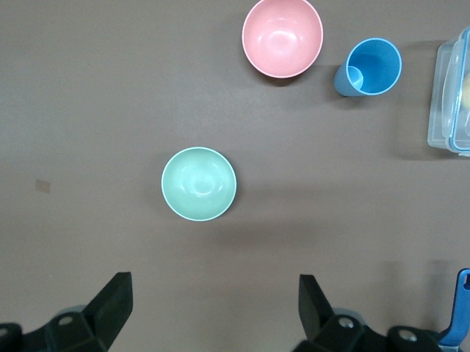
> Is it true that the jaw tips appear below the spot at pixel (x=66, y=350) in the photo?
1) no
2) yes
1
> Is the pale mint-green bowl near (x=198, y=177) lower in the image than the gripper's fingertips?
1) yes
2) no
2
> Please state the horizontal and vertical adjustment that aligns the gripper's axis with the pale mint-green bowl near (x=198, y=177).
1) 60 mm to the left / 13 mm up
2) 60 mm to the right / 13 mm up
1
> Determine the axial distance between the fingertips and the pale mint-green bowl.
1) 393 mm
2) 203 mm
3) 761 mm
1
